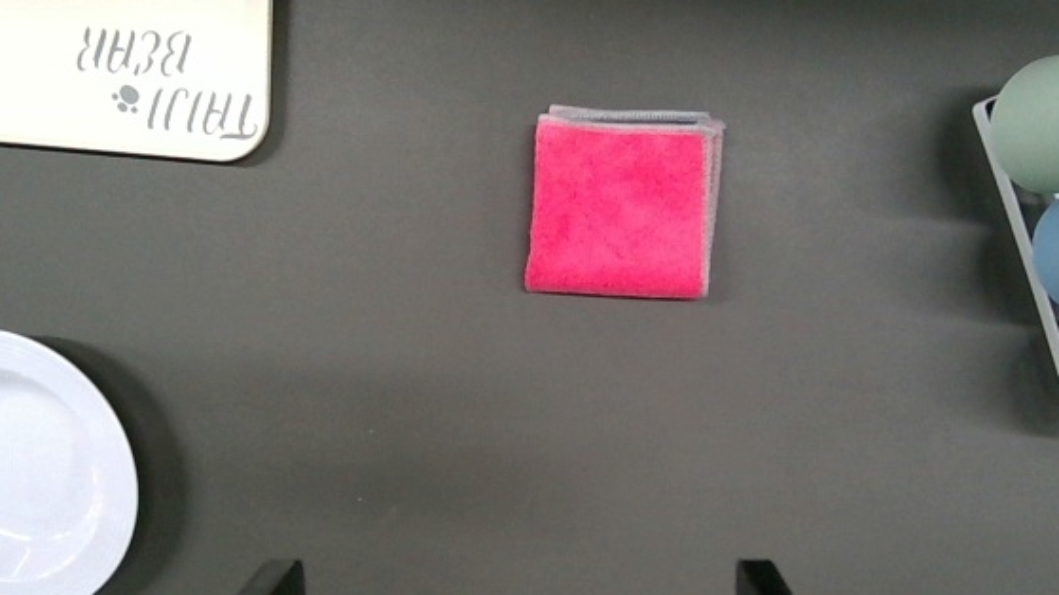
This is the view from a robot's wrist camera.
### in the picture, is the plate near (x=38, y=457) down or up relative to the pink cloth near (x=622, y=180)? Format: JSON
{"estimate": "down"}

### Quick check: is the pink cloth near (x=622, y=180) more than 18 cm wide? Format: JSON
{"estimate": false}

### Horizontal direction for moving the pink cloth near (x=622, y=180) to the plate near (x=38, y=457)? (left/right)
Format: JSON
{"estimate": "left"}

